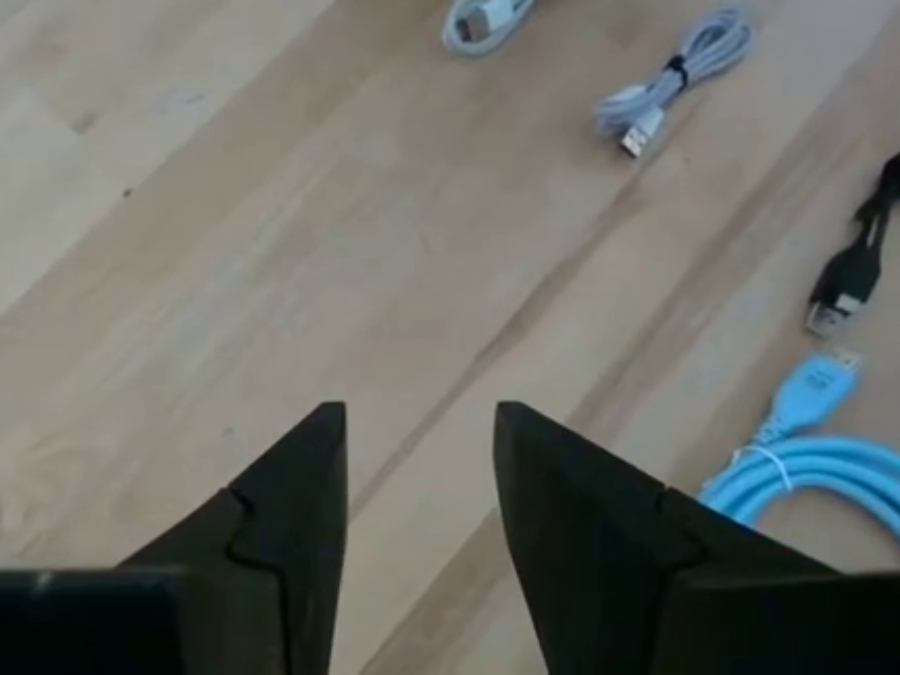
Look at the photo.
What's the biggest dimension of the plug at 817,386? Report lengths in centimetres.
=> 5.3 centimeters
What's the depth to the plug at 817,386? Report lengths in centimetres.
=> 28.0 centimeters
